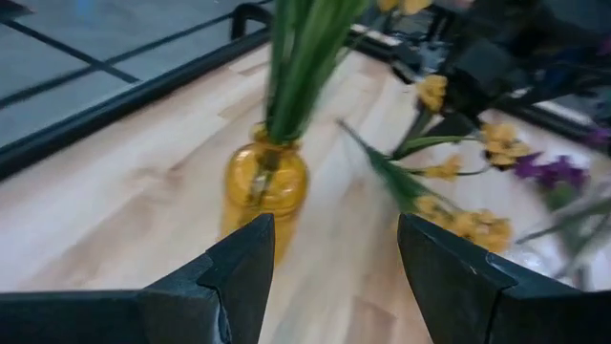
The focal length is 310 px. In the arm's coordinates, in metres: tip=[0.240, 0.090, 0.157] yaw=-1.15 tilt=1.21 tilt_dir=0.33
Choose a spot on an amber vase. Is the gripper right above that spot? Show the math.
Amber vase: at (265, 186)
Where the gripper would land: below the picture
Gap right in the picture ≈ -0.024 m
Gap up in the picture ≈ 0.081 m
Picture right, in the arm's axes = (cos(yaw), sin(yaw)) = (cos(-1.15), sin(-1.15)) = (0.408, -0.913)
Picture up, in the arm's axes = (-sin(yaw), cos(yaw)) = (0.913, 0.408)
Move = gap right × picture right + gap up × picture up = -0.024 × (0.408, -0.913) + 0.081 × (0.913, 0.408) = (0.064, 0.055) m
Goal = tip + move = (0.240, 0.090) + (0.064, 0.055) = (0.304, 0.145) m
Distance to move = √(0.064² + 0.055²) = 0.084 m
Lined up (within 0.02 m)? 0.084 ≥ 0.02, so no
